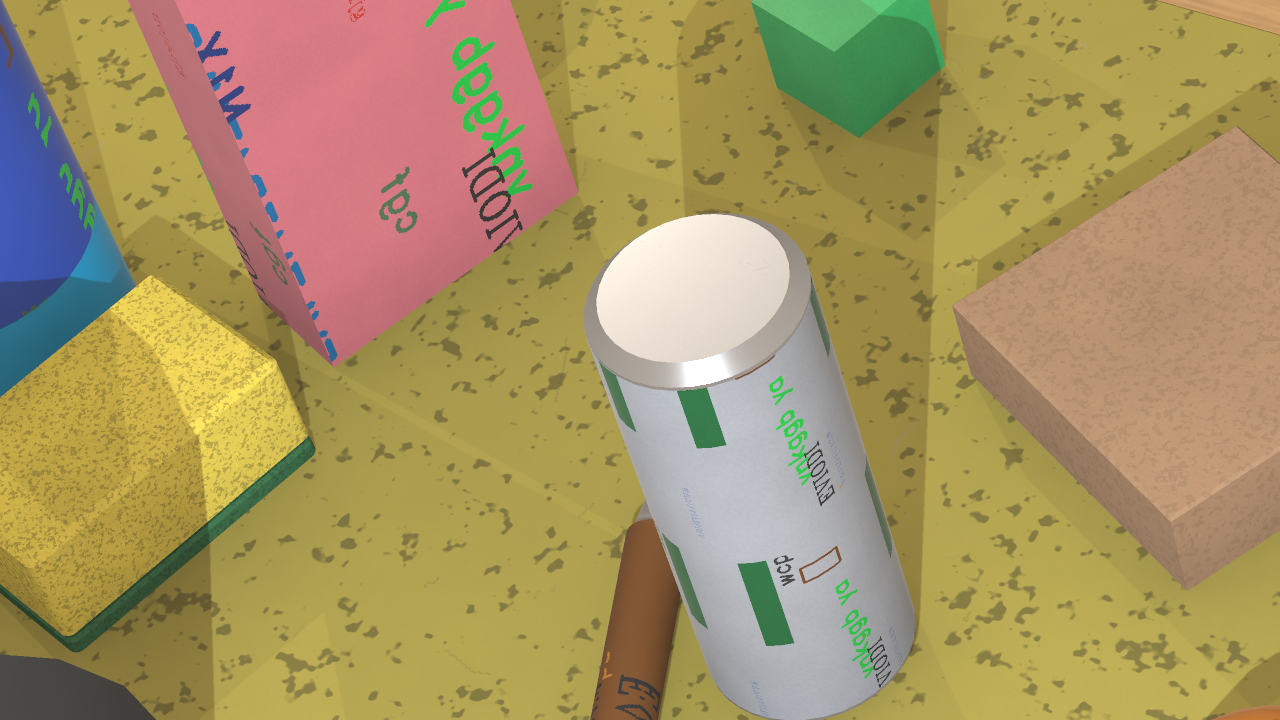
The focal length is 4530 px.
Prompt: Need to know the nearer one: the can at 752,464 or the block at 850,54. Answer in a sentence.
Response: Pretty sure it's the can.

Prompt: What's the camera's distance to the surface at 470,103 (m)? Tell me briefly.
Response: Close to 1.204 meters.

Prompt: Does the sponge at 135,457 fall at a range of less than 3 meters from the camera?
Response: Yes.

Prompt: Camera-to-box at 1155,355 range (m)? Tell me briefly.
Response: About 1.121 meters from the camera.

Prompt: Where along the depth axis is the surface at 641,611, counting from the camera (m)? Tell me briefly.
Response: 1.122 meters.

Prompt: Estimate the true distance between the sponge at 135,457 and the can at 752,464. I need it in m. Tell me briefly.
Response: 0.206 meters

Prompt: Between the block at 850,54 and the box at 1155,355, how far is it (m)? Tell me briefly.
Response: Looks like 0.144 meters.

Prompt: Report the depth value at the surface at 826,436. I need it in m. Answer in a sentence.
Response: The surface at 826,436 sits about 1.042 meters away.

